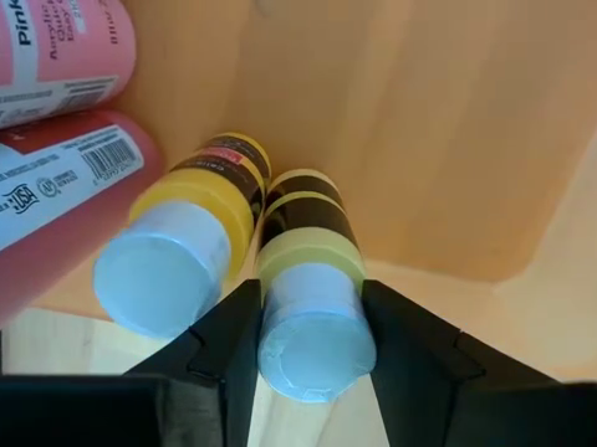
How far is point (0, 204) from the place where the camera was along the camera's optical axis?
0.270 feet

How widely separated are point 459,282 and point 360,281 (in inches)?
4.30

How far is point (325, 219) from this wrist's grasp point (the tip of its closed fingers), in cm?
2.4

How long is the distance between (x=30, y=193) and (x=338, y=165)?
0.383 ft

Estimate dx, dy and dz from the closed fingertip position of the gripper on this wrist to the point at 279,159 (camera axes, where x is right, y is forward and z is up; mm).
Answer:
(-11, 63, 48)

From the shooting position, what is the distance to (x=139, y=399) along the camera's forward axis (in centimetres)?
3.4

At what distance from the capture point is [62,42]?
10.5 cm

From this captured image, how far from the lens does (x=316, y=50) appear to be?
15.7 cm

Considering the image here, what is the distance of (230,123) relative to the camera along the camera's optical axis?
168 millimetres

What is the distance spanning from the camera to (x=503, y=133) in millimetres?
167

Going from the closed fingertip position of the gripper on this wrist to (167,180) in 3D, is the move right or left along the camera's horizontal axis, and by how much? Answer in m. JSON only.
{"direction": "left", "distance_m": 0.039}

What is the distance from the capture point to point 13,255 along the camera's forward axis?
0.077 meters

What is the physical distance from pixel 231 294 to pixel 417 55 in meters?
0.120

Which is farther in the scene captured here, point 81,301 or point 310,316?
point 81,301

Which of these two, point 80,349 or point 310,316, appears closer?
point 310,316

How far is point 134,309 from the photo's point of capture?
0.282 feet

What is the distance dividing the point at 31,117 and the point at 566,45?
18.3cm

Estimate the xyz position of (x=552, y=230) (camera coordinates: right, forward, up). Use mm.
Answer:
(111, 183, -3)

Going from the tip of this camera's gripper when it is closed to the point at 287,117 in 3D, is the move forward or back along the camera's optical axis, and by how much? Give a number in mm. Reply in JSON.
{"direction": "forward", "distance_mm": 57}

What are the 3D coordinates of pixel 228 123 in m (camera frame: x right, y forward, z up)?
(-0.030, 0.168, 0.042)

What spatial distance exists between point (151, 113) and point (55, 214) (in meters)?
0.082

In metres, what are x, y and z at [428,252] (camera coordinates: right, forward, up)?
(0.059, 0.188, -0.013)

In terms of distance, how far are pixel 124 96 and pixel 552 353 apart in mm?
236

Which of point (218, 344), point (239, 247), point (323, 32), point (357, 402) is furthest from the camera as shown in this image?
point (357, 402)

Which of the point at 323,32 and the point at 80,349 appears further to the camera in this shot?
the point at 80,349

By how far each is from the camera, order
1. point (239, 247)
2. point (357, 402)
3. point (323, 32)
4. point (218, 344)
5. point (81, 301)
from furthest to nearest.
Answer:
point (357, 402) → point (81, 301) → point (323, 32) → point (239, 247) → point (218, 344)

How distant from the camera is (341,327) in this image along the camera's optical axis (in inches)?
3.32
